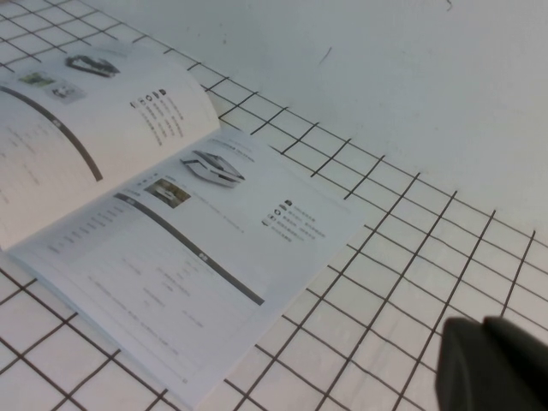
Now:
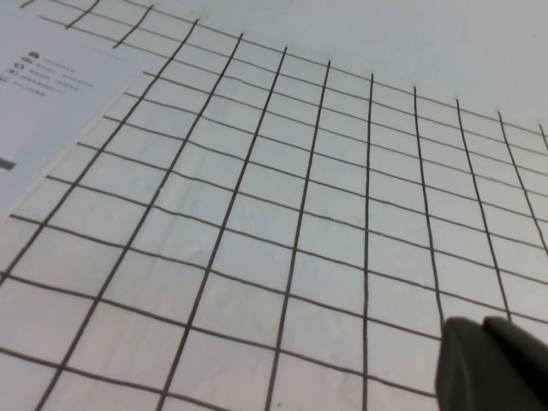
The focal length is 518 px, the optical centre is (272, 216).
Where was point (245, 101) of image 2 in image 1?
[444, 266]
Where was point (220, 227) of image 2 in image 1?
[399, 394]
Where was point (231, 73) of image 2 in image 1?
[437, 233]
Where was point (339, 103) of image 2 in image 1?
[533, 281]
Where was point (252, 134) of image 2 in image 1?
[443, 302]
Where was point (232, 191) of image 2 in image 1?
[415, 360]
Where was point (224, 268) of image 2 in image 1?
out of view
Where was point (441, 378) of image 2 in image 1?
on the gripper
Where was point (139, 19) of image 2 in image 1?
[369, 169]
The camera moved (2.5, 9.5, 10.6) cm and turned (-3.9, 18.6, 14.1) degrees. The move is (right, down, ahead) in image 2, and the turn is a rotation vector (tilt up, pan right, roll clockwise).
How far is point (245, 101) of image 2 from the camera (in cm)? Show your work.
Same point in image 1: (444, 266)
Lens distortion: small
With the camera's turn undone = (444, 266) rotated by (3.9, -18.6, -14.1) degrees = (274, 208)
Parallax in y = 208 - 101 = 107 px
Pixels from centre = 208 - 216 = -8 px
Depth = (focal length * move down - pixels from centre * move ahead) / parallax = (518 * 9.5 - (-8) * 10.6) / 107 = (4921 - (-84.8)) / 107 = 5005.8 / 107 = 46.8 cm
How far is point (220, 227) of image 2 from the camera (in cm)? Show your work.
Same point in image 1: (399, 394)
Lens distortion: small
With the camera's turn undone = (399, 394) rotated by (3.9, -18.6, -14.1) degrees = (262, 336)
Parallax in y = 336 - 227 = 109 px
Pixels from centre = 336 - 216 = 120 px
Depth = (focal length * move down - pixels from centre * move ahead) / parallax = (518 * 9.5 - 120 * 10.6) / 109 = (4921 - 1272) / 109 = 3649 / 109 = 33.5 cm
